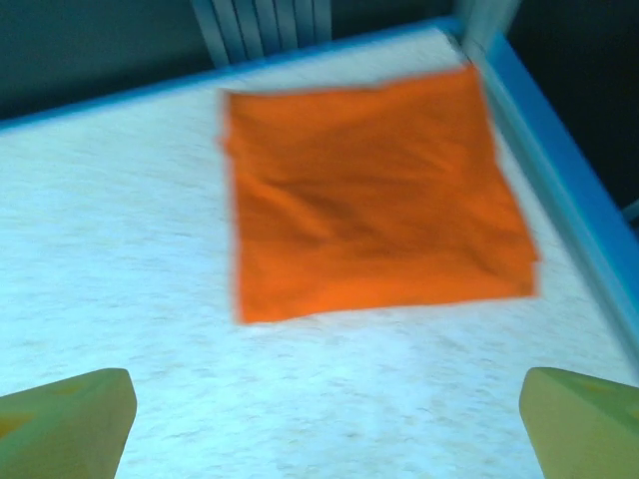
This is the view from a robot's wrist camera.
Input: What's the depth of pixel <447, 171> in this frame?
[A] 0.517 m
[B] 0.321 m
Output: B
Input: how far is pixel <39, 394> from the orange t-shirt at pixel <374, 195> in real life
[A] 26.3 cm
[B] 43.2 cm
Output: A
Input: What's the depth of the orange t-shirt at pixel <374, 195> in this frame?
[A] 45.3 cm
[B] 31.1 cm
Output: B
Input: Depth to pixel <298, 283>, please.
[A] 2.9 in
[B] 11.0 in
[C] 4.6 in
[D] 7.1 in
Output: B
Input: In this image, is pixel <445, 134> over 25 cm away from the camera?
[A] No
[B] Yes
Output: B
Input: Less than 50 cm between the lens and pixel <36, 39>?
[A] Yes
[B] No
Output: A
